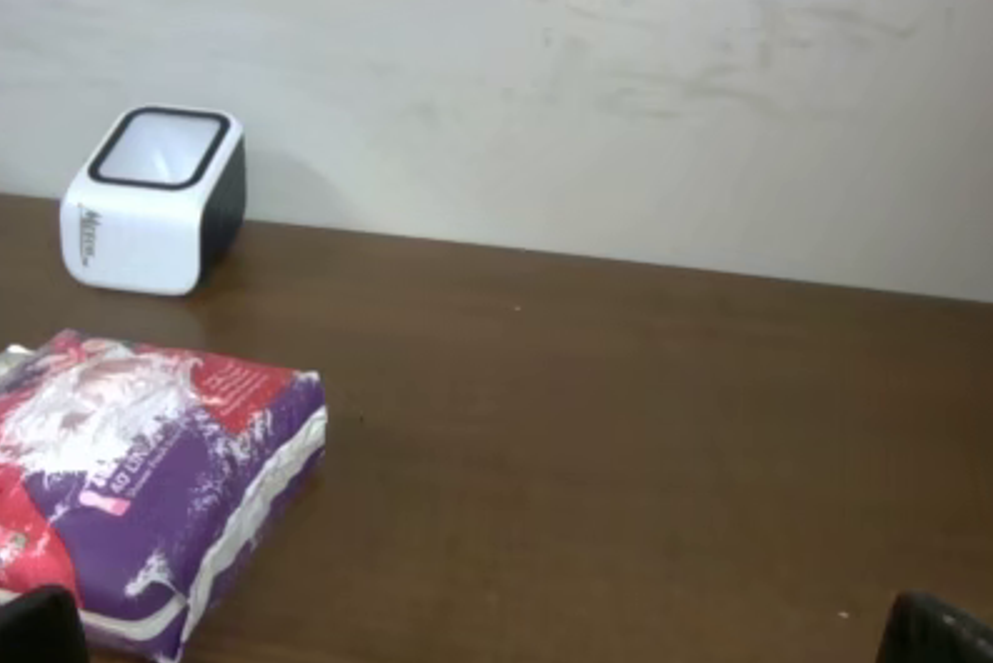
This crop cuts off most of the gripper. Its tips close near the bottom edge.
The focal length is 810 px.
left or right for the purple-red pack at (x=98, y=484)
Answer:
left
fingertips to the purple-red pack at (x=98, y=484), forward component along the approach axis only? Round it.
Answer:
15 cm
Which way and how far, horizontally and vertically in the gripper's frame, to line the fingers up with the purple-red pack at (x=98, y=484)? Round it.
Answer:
left: 13 cm, down: 9 cm
